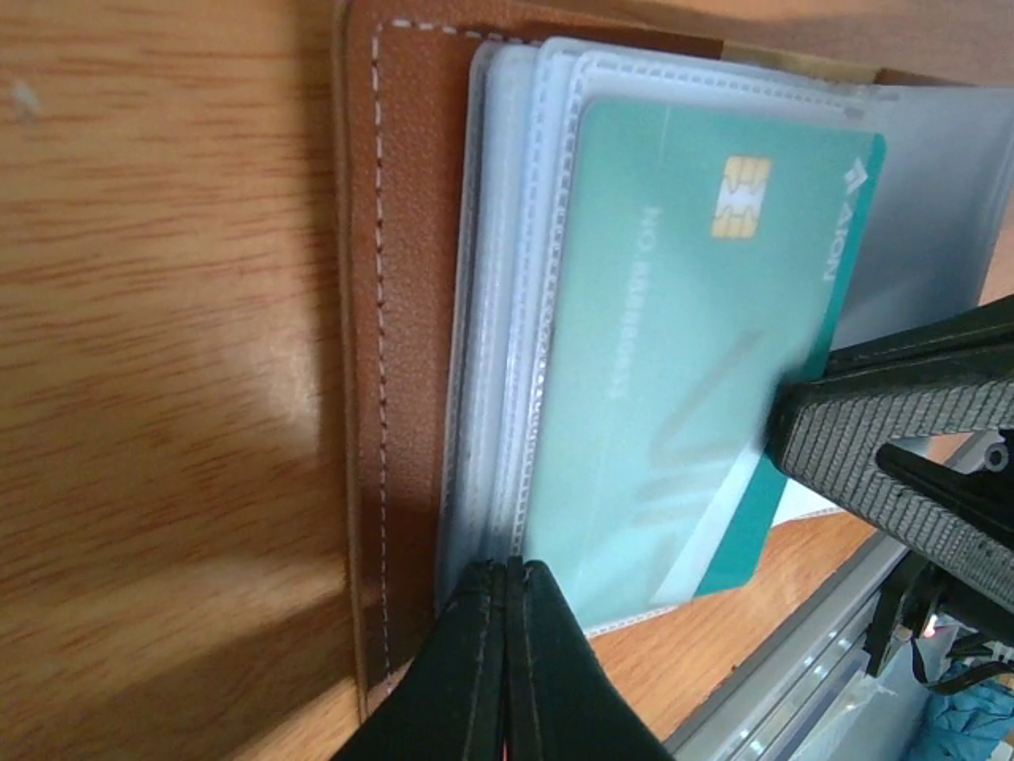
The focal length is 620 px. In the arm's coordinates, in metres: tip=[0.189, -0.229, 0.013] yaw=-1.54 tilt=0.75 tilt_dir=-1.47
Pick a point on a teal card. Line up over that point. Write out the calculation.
Teal card: pixel (713, 233)
Spot straight below the gripper: (474, 570)
Error right in the image ~ 0.030 m
Error up in the image ~ 0.053 m
Image right, in the arm's axes = (cos(yaw), sin(yaw)) = (cos(-1.54), sin(-1.54)) = (0.031, -1.000)
Image up, in the arm's axes = (-sin(yaw), cos(yaw)) = (1.000, 0.031)
Move = error right * image right + error up * image up = 0.030 * (0.031, -1.000) + 0.053 * (1.000, 0.031) = (0.054, -0.028) m
New position = tip + move = (0.189, -0.229) + (0.054, -0.028) = (0.243, -0.257) m
Length of the move = sqrt(0.054**2 + (-0.028)**2) = 0.061 m
Lined up before the move (within 0.02 m)? 0.061 >= 0.02, so no
